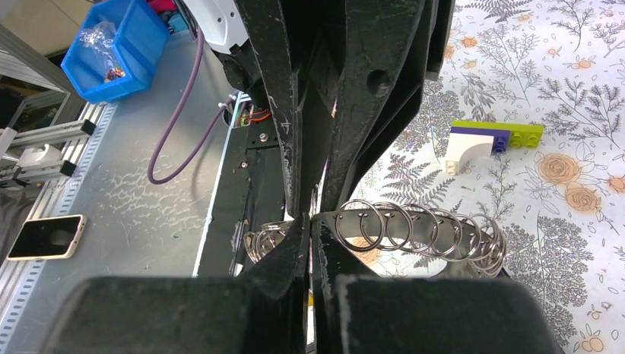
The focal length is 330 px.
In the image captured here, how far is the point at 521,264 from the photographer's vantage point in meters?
0.335

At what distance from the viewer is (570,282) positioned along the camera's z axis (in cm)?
31.5

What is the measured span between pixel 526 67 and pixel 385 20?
0.450m

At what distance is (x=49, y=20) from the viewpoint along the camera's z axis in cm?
253.3

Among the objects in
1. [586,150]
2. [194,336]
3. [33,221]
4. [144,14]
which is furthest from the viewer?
[144,14]

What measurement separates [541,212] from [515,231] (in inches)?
1.40

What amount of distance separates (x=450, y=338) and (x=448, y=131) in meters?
0.446

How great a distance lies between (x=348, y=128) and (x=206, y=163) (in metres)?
0.480

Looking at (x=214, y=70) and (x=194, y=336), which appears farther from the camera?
(x=214, y=70)

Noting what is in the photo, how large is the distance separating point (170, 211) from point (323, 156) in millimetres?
447

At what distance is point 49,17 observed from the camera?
8.310 feet

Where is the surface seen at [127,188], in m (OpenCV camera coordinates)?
(-0.342, 0.020, 0.605)

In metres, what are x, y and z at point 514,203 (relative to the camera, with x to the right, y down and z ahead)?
(0.227, 0.030, 0.366)

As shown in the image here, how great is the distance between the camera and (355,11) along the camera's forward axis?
9.5 cm

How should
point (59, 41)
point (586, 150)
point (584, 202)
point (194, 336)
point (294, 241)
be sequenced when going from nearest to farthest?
point (194, 336)
point (294, 241)
point (584, 202)
point (586, 150)
point (59, 41)

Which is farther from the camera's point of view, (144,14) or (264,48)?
(144,14)

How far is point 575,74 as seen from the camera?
411mm

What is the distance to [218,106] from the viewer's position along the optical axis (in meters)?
0.621

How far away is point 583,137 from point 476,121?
4.51 inches

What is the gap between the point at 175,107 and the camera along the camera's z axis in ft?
2.206

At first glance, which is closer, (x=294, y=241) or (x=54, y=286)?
(x=294, y=241)

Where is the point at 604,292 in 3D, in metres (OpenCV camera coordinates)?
(0.273, 0.108, 0.302)

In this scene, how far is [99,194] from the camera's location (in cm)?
62.7
